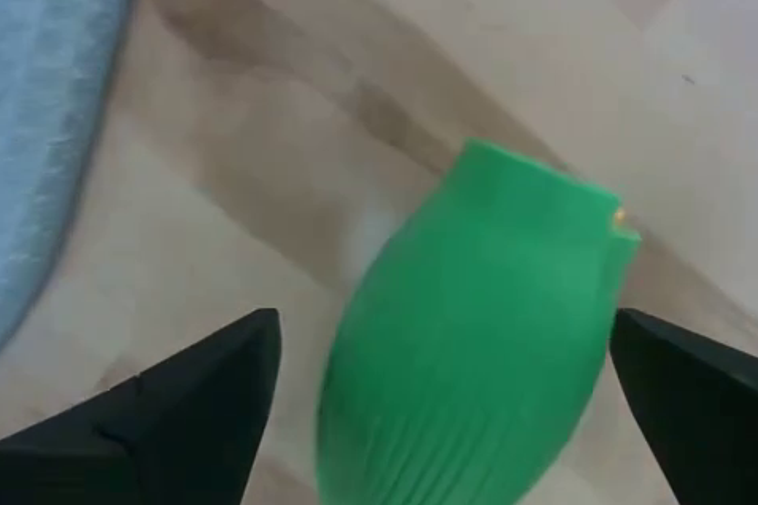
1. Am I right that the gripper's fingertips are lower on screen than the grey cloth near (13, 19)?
Yes.
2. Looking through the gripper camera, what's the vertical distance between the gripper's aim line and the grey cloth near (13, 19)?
62 mm up.
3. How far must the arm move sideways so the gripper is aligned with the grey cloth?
97 mm to the left.
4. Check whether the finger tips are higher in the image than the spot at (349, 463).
Yes.
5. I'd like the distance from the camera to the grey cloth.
110 mm.
